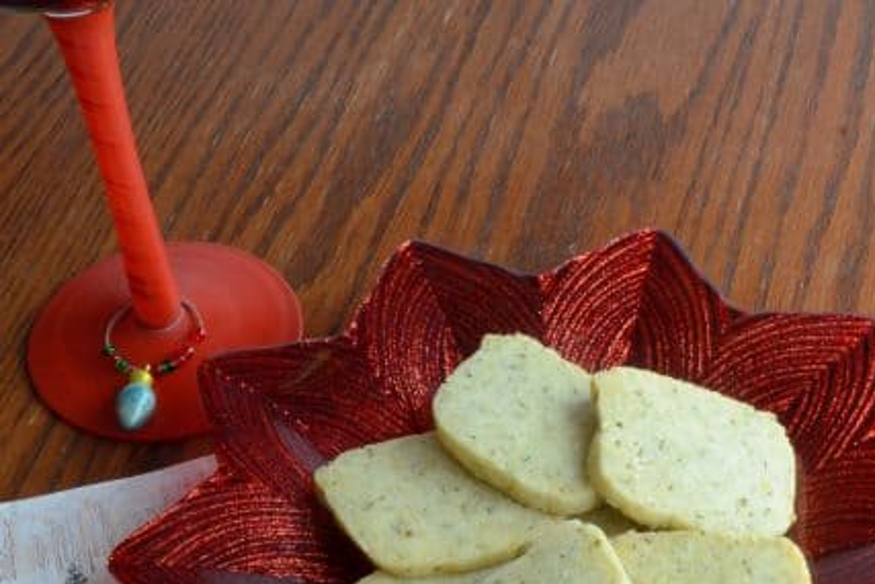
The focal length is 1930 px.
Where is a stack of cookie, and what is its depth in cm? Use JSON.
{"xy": [574, 558], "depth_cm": 41.9}
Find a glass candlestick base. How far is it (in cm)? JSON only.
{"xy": [105, 292], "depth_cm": 51.6}
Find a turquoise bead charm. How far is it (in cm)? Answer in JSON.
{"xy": [136, 400], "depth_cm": 48.4}
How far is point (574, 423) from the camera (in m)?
0.45
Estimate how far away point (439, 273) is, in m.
0.48
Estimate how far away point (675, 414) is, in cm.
45.3
